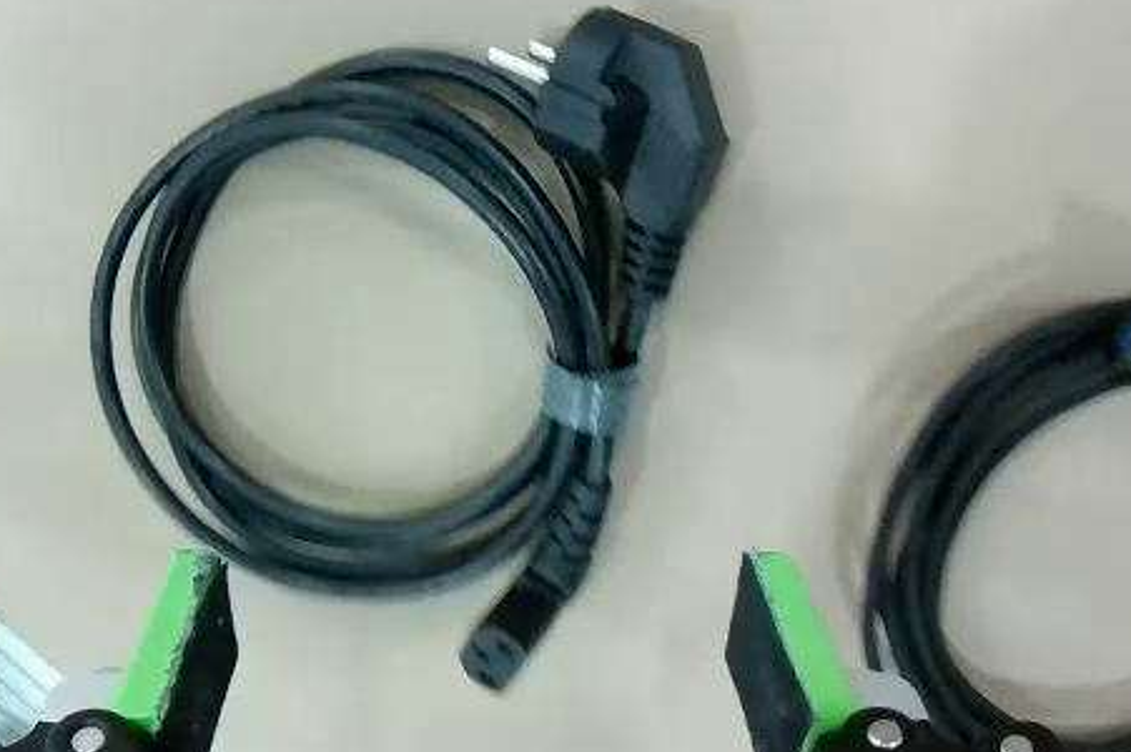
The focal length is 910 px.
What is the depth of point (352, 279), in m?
0.25
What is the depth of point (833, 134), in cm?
19.6
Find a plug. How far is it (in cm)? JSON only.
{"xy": [630, 114], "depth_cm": 18.4}
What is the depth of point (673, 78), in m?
0.18
